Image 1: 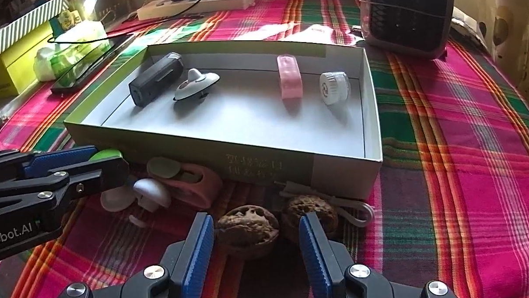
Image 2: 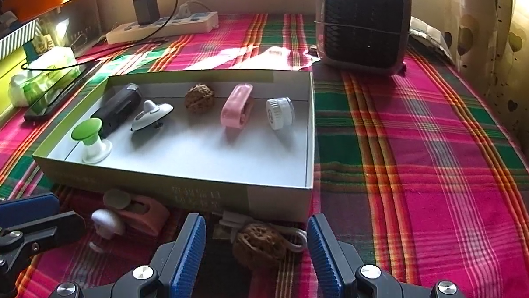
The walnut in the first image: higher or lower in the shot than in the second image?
lower

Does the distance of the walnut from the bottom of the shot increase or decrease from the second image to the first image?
decrease

